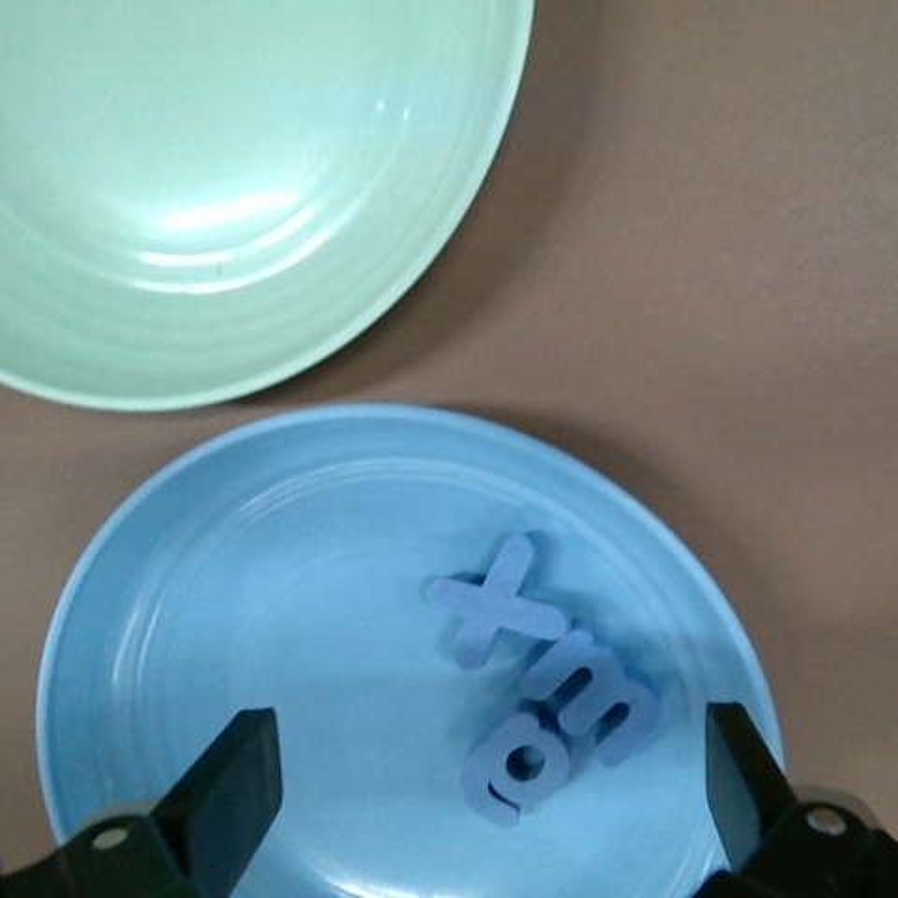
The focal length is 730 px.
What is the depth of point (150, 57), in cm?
18.9
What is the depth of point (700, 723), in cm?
18.7
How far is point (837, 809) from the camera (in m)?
0.105
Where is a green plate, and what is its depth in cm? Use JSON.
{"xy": [186, 206], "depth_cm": 19.3}
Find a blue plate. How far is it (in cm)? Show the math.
Position in the image: (221, 618)
Opposite edges: (45, 651), (753, 651)
Size in pixels = 753 − 45 = 708 px
Real size ≈ 18.3 cm
Depth = focal length × real size ÷ size in pixels = 730 × 18.3 ÷ 708 = 18.9 cm
